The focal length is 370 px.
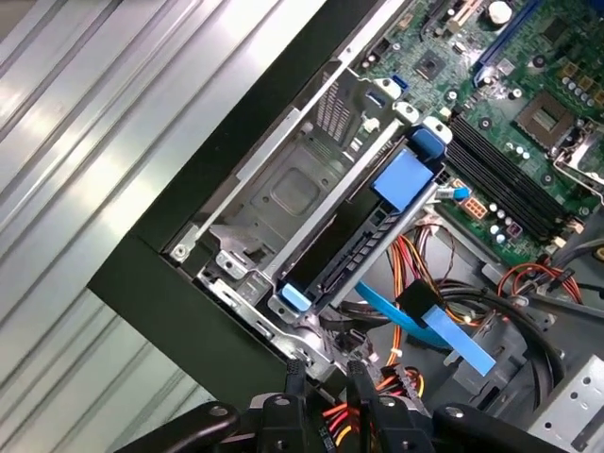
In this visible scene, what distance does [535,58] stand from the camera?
13.13 inches

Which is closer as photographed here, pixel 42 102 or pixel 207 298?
pixel 207 298

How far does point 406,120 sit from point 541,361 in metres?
0.19

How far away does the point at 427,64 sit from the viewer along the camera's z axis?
33.3 centimetres

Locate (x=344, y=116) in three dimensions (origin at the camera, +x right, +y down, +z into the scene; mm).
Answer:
(30, -81, 262)

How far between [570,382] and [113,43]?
435 mm

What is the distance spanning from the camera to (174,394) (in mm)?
356

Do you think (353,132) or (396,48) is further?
(396,48)

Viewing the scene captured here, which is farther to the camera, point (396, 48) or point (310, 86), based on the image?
point (396, 48)

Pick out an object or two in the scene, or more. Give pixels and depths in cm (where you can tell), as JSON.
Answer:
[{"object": "blue flat cable", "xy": [461, 342]}, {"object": "disk", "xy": [354, 235], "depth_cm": 19.9}, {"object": "drive cage", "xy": [293, 183], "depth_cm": 35.0}]

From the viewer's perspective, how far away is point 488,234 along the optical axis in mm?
335

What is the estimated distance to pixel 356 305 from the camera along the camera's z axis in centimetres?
28.0

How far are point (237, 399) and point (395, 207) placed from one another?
0.12m

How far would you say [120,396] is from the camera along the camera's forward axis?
356 millimetres

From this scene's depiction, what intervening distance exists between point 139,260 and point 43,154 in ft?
0.83

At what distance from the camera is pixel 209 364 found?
0.591 feet

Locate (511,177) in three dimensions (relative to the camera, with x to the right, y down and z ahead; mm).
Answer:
(186, -48, 330)

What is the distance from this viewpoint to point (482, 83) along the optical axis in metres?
0.33
